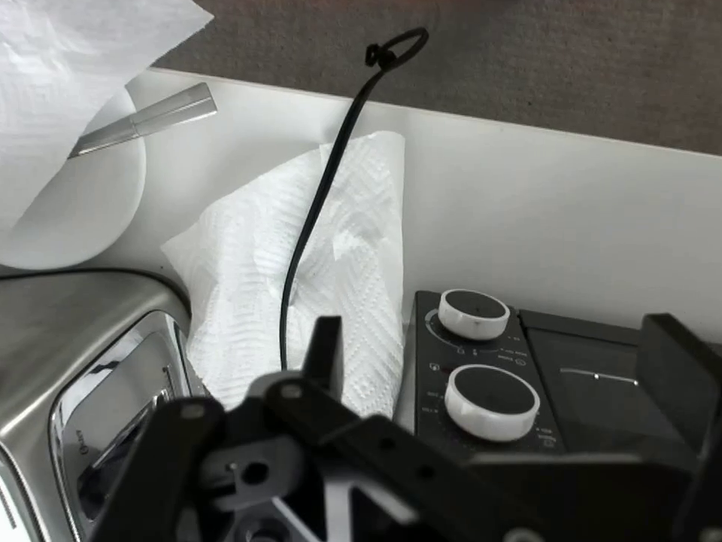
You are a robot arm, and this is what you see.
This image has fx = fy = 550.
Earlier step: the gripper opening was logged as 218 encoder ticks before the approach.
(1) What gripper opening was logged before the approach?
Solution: 218 encoder ticks
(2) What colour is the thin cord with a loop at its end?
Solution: The cord is black.
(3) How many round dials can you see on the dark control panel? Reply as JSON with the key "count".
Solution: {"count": 2}
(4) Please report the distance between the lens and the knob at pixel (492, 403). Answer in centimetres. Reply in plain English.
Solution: 23.9 cm.
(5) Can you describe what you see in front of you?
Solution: You are looking down at a white surface with a crumpled paper towel and a thin cord lying across it. A shiny metal appliance is at the lower left, and a dark appliance with a control panel is at the lower right. Another sheet of paper towel partly covers a round white dish at the upper left, and parts of a black gripper are in the foreground.
